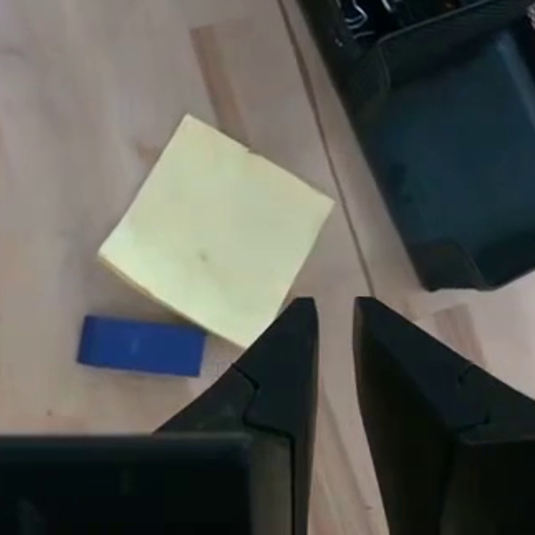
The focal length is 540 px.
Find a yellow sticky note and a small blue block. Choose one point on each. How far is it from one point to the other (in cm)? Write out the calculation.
Yellow sticky note: pixel (209, 242), depth ≈ 23.0 cm
Small blue block: pixel (133, 345), depth ≈ 21.7 cm
Difference in the image plane ≈ 5.0 cm
Depth difference = 23.0 - 21.7 = 1.3 cm
Straight-line distance = √(difference in the image plane² + depth difference²) = √(5.0² + 1.3²) = 5.2 cm
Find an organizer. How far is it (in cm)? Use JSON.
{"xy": [519, 153], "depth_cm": 26.0}
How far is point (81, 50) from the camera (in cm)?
23.1
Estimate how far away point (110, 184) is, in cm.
22.8
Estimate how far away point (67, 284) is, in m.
0.22
